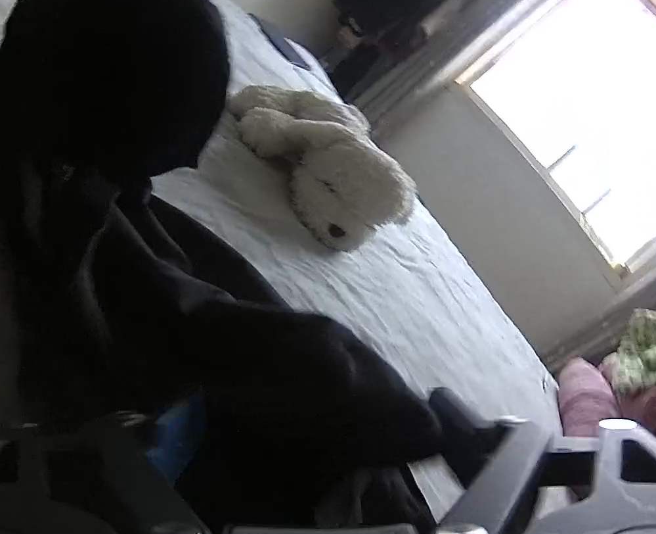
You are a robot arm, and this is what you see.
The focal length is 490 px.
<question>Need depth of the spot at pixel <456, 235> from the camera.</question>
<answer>2.50 metres</answer>
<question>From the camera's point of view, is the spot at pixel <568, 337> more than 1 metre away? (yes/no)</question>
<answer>yes</answer>
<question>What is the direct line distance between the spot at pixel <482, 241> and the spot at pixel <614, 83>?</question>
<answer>1.23 metres</answer>
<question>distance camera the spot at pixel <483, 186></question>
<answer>2.47 metres</answer>
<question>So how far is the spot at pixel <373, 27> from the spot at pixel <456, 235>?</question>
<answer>1.18 metres</answer>
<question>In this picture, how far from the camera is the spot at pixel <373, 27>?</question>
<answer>2.36 metres</answer>
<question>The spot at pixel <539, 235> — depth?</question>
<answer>2.35 metres</answer>
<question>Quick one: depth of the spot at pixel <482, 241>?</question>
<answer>2.45 metres</answer>
